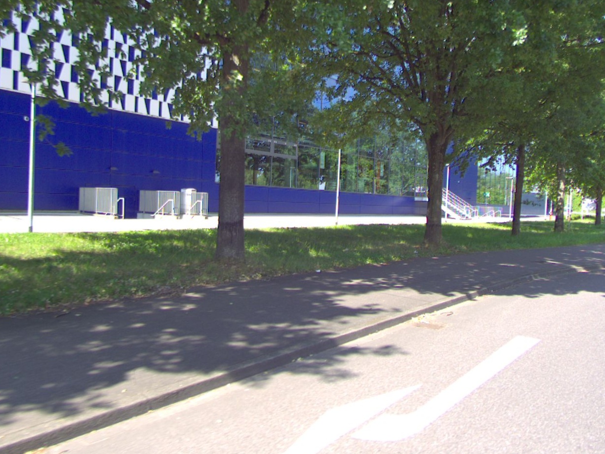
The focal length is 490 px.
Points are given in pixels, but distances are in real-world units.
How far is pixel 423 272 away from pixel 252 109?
5.29m

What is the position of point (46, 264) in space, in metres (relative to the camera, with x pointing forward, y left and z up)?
(8.69, 4.78, -0.67)

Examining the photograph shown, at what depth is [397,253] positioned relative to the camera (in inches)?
595

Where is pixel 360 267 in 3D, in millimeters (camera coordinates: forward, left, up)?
(11624, -1324, -906)

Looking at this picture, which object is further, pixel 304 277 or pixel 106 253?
pixel 106 253

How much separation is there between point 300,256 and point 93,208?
11.9m

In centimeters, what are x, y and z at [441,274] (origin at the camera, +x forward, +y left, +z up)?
(1142, -312, -101)

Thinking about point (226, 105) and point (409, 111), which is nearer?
point (226, 105)

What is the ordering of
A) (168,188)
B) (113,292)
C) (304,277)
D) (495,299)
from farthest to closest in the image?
(168,188) > (304,277) > (495,299) > (113,292)

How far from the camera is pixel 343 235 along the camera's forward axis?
19539 millimetres

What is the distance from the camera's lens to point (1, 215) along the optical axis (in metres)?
17.4

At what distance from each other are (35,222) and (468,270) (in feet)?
43.8

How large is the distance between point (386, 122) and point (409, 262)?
26.5ft

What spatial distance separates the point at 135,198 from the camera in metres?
23.4

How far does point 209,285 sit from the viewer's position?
804 centimetres

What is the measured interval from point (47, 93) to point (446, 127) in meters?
13.4

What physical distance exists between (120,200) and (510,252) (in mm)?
16746

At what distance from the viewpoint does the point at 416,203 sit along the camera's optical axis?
48.5m

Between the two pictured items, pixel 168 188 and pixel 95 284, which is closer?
pixel 95 284

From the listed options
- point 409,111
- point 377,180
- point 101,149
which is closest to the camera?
point 409,111

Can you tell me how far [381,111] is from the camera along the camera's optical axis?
19.4 meters

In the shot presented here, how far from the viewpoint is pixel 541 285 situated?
35.7 feet

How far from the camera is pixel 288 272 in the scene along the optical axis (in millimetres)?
10053
